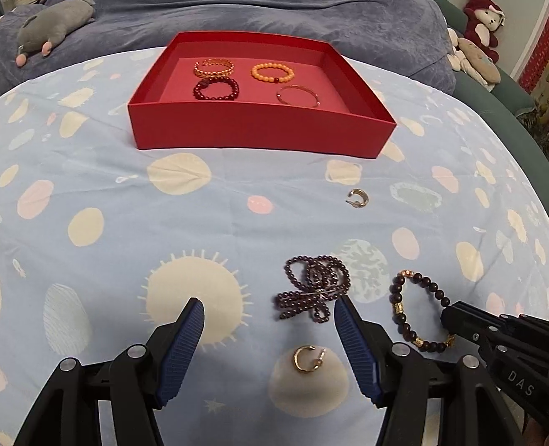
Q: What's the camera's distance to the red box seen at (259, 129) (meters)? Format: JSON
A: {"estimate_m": 0.205}
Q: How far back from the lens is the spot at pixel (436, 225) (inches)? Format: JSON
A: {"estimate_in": 8.5}
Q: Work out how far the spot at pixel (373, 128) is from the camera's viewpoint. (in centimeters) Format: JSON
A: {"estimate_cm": 21.3}
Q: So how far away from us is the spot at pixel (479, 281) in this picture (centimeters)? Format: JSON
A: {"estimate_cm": 18.8}
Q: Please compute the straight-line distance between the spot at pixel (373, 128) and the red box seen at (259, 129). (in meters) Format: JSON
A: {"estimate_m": 0.105}
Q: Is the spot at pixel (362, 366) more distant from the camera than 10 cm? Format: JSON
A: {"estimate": false}
